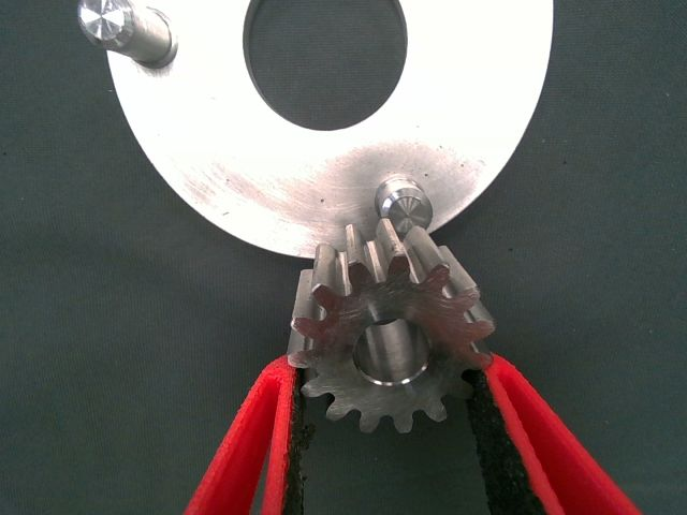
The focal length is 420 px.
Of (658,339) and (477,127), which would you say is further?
(658,339)

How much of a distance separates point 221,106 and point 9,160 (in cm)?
8.2

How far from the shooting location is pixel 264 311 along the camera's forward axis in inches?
6.30

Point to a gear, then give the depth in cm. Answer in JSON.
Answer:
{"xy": [392, 338], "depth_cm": 9.1}

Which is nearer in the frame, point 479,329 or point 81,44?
point 479,329

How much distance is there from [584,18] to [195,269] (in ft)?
0.511

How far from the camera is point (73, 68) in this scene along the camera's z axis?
0.448 feet

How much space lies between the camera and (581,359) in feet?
0.534

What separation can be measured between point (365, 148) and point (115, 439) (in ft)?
0.534

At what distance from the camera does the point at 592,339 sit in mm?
160

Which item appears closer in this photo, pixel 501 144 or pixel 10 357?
pixel 501 144

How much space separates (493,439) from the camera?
7.6 cm

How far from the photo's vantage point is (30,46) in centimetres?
13.5

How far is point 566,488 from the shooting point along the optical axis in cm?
6.6

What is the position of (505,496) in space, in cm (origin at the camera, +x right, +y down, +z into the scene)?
(2.8, 4.1, 7.2)

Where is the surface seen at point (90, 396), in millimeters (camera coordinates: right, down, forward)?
(-108, 56, 173)

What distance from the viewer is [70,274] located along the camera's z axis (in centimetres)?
15.8

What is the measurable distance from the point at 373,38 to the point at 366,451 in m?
0.160
